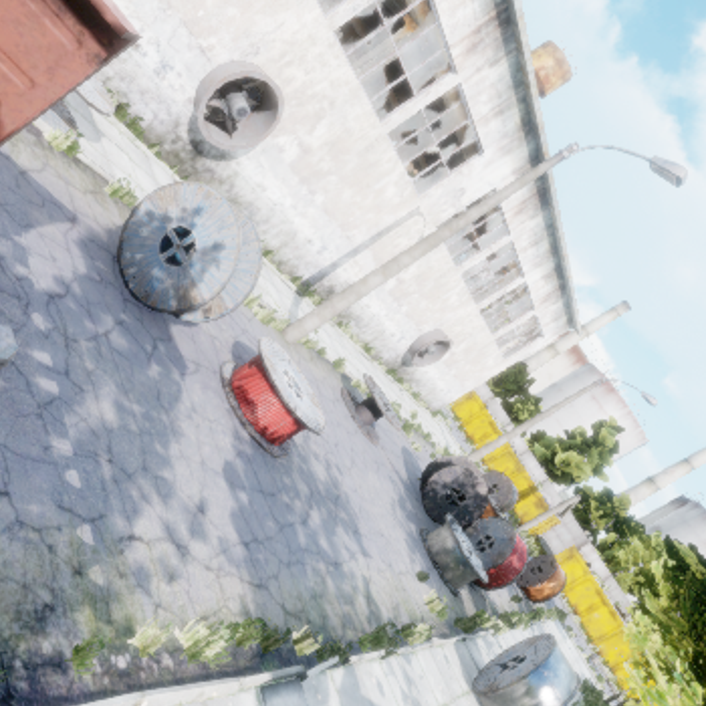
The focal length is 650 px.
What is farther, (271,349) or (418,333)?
(418,333)

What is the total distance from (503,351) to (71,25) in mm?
36606

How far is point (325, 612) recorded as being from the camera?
9.80 metres

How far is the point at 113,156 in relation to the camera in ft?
42.9

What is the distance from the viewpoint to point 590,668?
35457 millimetres

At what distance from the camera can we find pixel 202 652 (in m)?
6.36

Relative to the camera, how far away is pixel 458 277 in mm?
27909

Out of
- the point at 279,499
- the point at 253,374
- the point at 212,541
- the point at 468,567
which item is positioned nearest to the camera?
the point at 212,541

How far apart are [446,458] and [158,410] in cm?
1404

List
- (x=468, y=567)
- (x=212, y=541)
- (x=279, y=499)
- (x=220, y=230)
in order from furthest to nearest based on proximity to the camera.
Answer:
1. (x=468, y=567)
2. (x=279, y=499)
3. (x=220, y=230)
4. (x=212, y=541)

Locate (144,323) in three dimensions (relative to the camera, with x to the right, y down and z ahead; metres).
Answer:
(-3.19, -0.46, 9.79)

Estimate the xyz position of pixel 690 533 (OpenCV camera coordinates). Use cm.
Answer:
(3973, 2109, 7794)

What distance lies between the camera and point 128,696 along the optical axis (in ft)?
17.1

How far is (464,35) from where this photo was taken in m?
17.5

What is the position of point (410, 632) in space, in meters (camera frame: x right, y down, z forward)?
(1.05, 5.13, 12.18)

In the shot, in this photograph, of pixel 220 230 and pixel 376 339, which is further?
pixel 376 339

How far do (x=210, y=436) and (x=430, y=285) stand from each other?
1904cm

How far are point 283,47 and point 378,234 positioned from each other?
28.5 feet

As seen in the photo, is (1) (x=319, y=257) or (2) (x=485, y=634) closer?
(2) (x=485, y=634)

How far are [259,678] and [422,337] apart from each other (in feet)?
80.1

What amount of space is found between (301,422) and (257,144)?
8.77m

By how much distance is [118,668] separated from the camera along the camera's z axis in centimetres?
548

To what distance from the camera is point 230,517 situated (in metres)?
8.79
